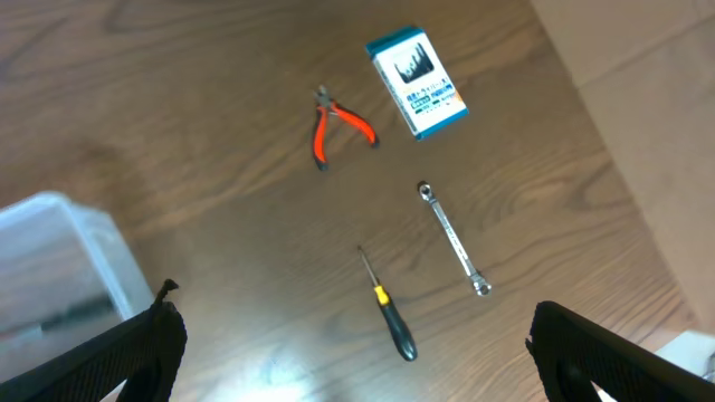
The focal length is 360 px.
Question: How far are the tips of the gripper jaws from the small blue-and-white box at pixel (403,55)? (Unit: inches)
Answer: Approximately 17.5 inches.

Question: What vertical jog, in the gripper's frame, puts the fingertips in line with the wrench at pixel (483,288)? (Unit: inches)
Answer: 9.1 inches down.

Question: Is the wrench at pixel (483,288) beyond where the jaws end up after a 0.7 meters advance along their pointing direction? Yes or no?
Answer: No.

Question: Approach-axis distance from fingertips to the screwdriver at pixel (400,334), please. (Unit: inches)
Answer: Approximately 10.4 inches.

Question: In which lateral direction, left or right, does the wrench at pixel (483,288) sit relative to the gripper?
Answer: Right.

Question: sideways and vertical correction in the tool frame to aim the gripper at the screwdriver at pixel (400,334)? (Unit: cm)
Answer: 5.5 centimeters right; 26.3 centimeters down.

